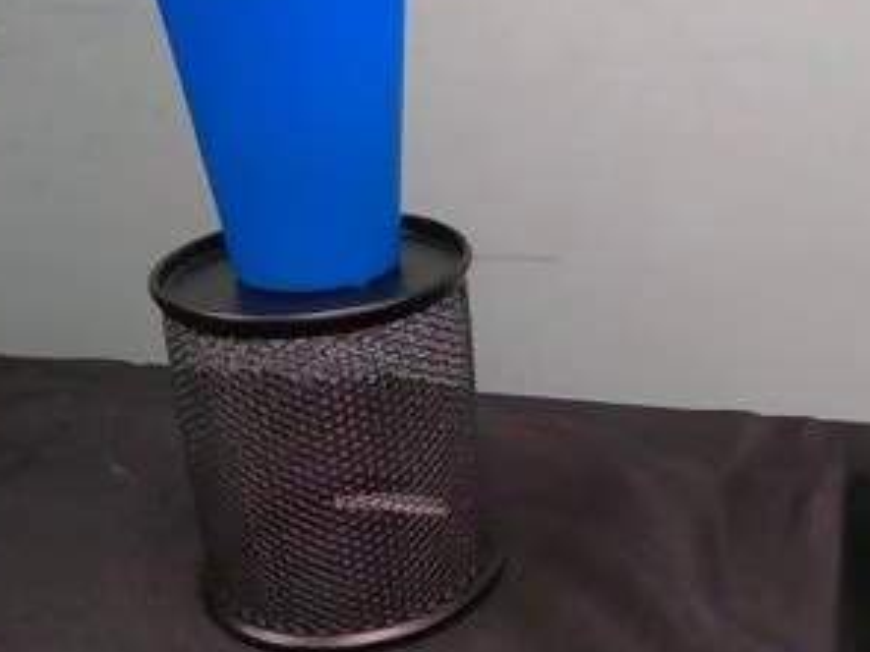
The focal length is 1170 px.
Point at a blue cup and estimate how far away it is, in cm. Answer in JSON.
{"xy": [281, 28], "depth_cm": 26.1}
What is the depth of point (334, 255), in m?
0.291
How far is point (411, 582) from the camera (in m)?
0.308
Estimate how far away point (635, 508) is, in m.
0.371
